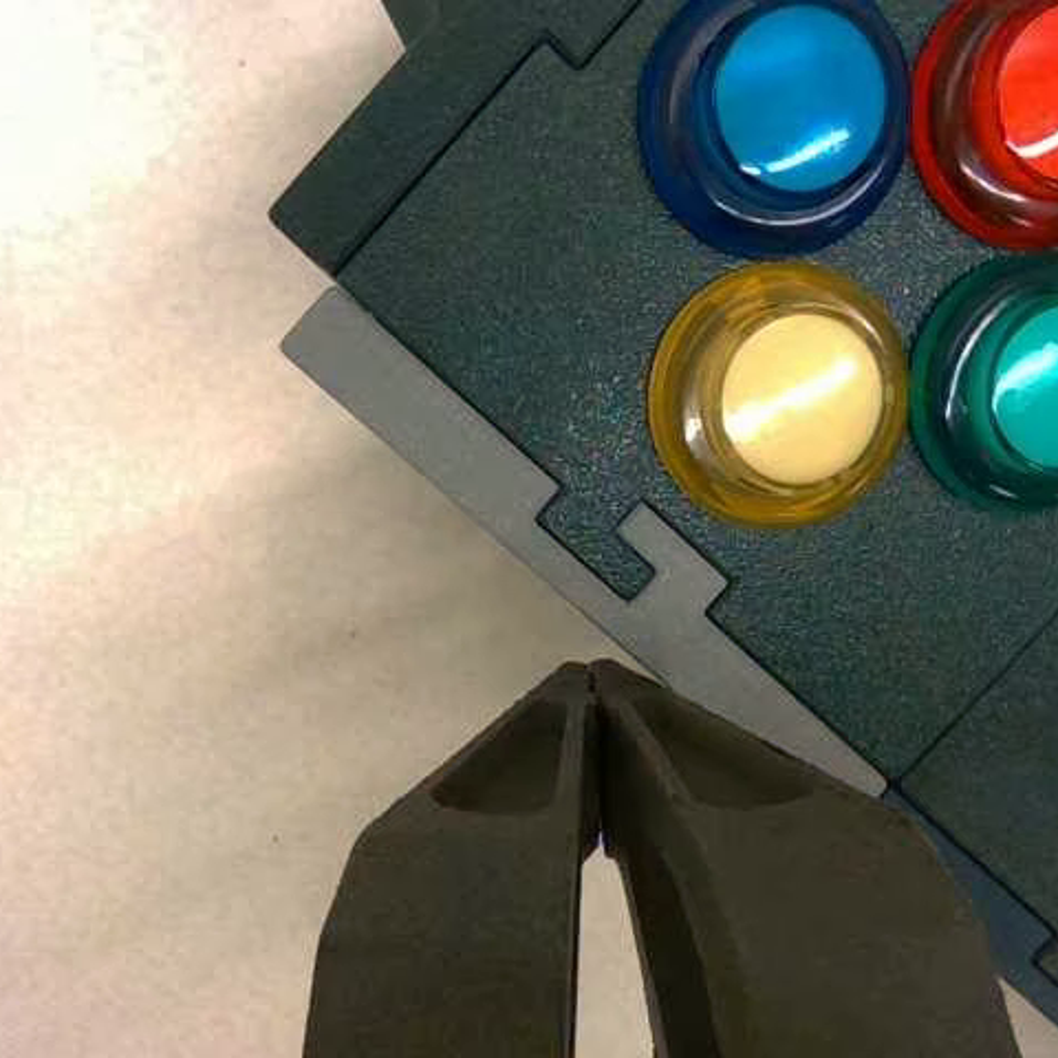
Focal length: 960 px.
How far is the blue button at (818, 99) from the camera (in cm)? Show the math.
Real span: about 2.1 cm
Edges: (715, 99), (884, 99)
Apparent span = 884 - 715 = 169 px
Distance = focal length * real span / apparent span = 960 * 2.1 / 169 = 11.9 cm
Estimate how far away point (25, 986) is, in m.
0.22
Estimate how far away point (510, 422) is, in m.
0.12
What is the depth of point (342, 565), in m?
0.21
